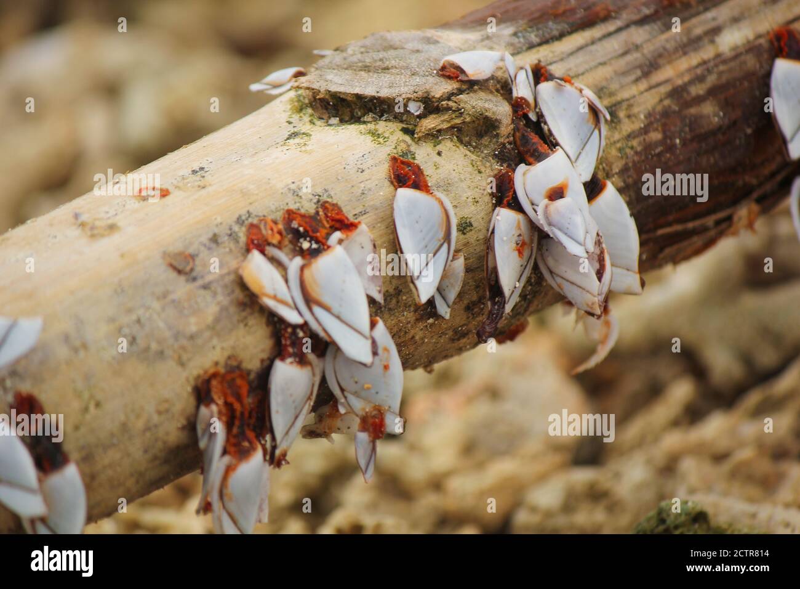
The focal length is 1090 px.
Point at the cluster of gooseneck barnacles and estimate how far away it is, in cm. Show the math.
Location: (311, 350)
Edges: (242, 530), (349, 220)
Size in pixels = sqrt((349 - 242)^2 + (530 - 220)^2) = 328 px
Actual size: about 7.8 cm
Depth = focal length * actual size / size in pixels = 1090 * 7.8 / 328 = 25.9 cm
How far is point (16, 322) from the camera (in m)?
0.24
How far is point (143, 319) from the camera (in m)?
0.25
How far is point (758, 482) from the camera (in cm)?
37.8
